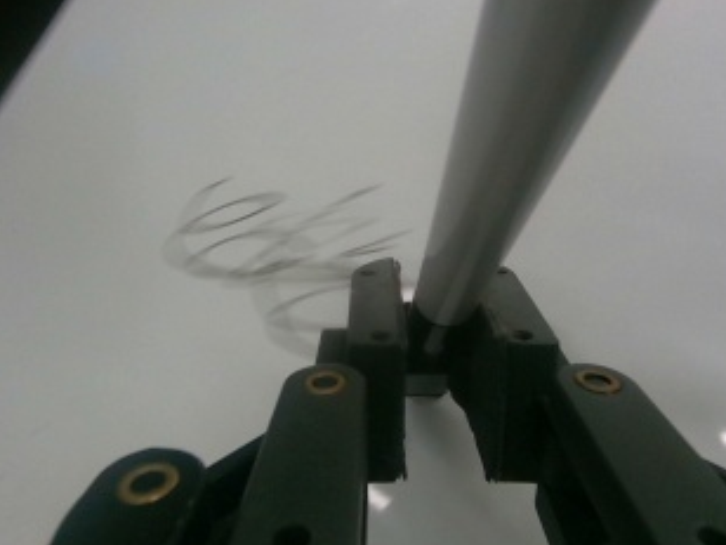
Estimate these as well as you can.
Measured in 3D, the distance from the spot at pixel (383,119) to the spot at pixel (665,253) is eight centimetres.
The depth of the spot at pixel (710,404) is nine centimetres.
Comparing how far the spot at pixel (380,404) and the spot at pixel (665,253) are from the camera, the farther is the spot at pixel (665,253).
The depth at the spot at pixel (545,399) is seven centimetres.
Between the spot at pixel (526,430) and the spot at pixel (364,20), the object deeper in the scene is the spot at pixel (364,20).
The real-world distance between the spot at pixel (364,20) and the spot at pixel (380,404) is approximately thirteen centimetres.
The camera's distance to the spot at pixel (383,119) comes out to fifteen centimetres.
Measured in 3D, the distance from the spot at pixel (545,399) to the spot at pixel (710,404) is five centimetres.
